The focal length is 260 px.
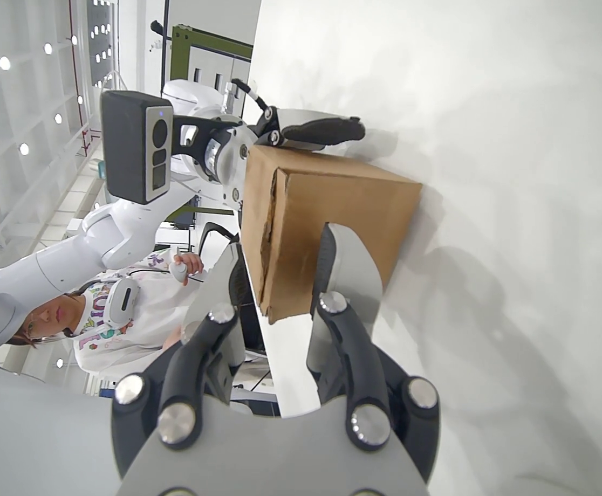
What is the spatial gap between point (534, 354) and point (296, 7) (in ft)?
1.295

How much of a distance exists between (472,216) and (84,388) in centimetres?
524.8

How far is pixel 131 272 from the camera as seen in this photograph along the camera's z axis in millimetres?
843

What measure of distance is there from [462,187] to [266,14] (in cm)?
46.0

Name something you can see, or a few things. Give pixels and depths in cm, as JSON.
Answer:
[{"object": "carton", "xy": [375, 207], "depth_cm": 13.5}]

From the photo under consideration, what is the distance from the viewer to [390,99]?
6.45 inches

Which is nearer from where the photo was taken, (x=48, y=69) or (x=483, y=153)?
(x=483, y=153)

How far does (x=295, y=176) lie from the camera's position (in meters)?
0.111

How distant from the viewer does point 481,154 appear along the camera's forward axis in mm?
113

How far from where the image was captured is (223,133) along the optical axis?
0.227 meters

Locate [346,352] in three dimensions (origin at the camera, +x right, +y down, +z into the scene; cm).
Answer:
(1.3, 3.0, 7.5)

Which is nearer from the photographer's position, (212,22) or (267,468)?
(267,468)

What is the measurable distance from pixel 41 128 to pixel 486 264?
257.68 inches

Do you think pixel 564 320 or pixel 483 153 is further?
pixel 483 153

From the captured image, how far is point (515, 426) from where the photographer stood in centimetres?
9.9

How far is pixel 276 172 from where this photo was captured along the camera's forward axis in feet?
0.390

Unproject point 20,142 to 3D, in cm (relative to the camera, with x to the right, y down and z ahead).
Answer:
(-458.2, -171.9, 361.3)

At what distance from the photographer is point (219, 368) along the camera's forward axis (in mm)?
80
